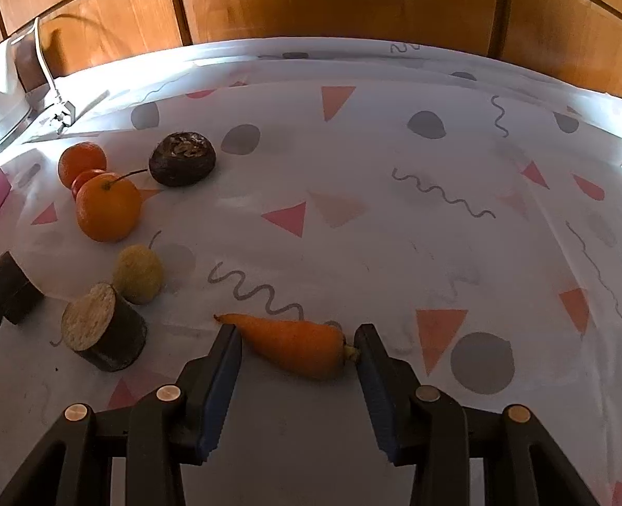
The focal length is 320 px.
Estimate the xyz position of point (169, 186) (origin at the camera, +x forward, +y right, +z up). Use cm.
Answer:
(18.7, -8.9, 4.2)

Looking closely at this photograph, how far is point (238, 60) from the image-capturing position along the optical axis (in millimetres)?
315

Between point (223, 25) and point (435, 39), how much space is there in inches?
9.91

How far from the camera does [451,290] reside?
5.44 inches

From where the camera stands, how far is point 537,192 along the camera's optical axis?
7.01 inches

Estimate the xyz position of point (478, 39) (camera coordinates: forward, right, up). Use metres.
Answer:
(0.279, 0.202, 0.248)

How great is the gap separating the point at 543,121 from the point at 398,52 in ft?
0.570

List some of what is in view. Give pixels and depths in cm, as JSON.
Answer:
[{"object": "orange carrot", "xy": [291, 345], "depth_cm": 11.2}]

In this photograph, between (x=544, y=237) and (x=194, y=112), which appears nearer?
(x=544, y=237)

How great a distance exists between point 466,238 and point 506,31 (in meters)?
0.311

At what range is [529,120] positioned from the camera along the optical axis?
200 mm

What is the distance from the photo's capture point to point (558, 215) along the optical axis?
0.164 meters

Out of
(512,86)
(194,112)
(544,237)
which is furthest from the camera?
(512,86)

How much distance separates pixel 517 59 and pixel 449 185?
27.8 centimetres

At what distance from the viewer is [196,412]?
0.220 ft

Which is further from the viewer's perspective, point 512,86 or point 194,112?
point 512,86

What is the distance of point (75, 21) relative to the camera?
275 millimetres

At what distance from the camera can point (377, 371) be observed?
0.087 m
